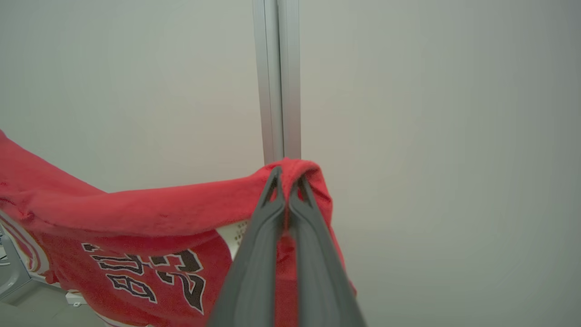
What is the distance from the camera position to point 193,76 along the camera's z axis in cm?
37.7

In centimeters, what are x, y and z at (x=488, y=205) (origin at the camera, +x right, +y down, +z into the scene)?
(31.9, 7.3, 34.0)

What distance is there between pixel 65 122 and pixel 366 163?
2.058 feet

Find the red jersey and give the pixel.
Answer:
(136, 213)

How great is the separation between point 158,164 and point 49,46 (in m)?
0.327

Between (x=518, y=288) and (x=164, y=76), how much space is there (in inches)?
29.16

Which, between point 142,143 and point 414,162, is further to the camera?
point 142,143

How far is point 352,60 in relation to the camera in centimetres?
32.1

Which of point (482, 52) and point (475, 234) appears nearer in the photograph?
point (482, 52)

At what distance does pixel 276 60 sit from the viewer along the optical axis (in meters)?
0.347

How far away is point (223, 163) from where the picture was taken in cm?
41.4

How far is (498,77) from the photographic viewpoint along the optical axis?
0.289m

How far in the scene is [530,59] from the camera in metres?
0.274

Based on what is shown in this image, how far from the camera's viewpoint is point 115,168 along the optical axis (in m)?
0.467

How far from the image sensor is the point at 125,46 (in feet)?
1.266

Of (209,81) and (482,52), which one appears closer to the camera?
(482,52)

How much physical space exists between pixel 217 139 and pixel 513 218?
51.4cm

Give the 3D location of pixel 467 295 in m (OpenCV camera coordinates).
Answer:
(0.335, 0.253, 0.394)
